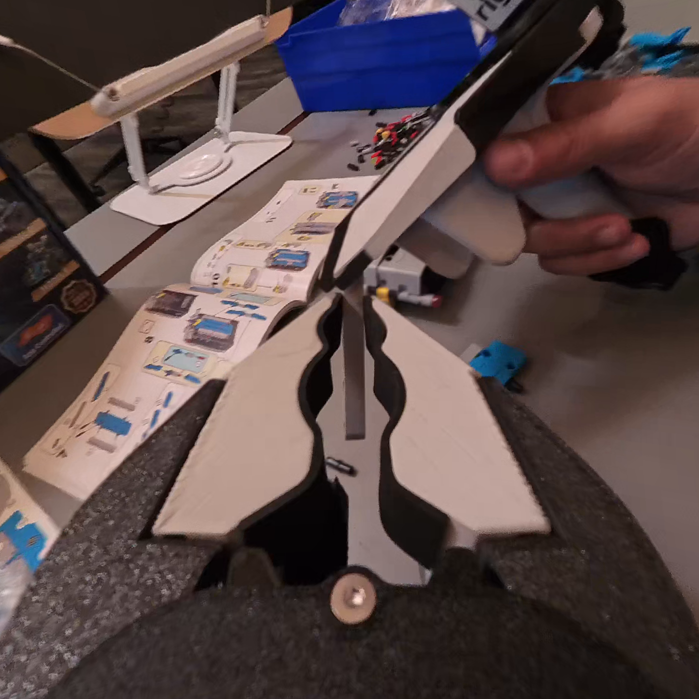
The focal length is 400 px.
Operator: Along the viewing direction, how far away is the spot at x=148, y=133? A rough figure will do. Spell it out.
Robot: one hundred one inches
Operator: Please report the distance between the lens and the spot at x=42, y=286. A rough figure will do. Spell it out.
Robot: fourteen inches
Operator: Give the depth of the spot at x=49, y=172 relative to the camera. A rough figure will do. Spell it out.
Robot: one hundred ten inches
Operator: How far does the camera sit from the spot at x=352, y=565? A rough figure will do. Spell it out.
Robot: eight inches
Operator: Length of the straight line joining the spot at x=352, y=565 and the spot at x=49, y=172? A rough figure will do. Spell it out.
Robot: one hundred forty inches
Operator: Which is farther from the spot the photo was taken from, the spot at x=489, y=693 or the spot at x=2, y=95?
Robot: the spot at x=2, y=95
